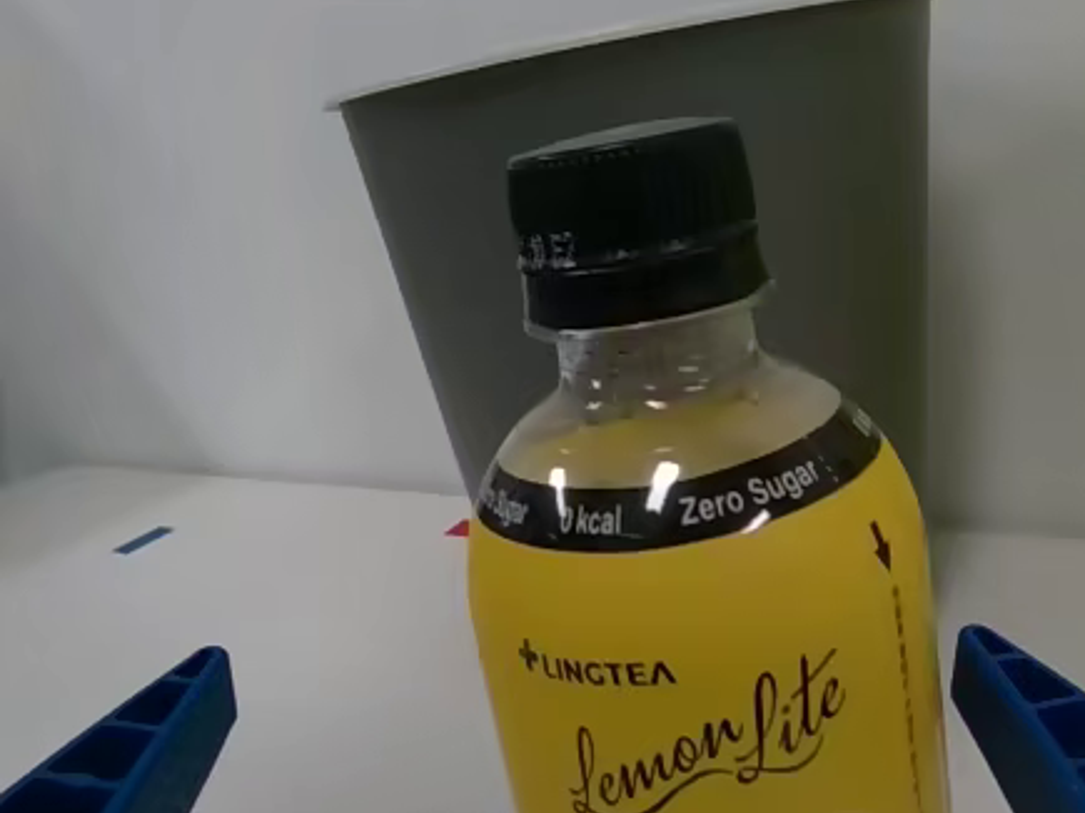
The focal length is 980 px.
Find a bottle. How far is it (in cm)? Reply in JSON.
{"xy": [727, 756], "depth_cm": 11.1}
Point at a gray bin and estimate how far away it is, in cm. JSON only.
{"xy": [844, 205], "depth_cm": 27.9}
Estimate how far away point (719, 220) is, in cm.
11.2
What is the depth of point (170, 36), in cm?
58.7
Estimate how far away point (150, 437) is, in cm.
76.7
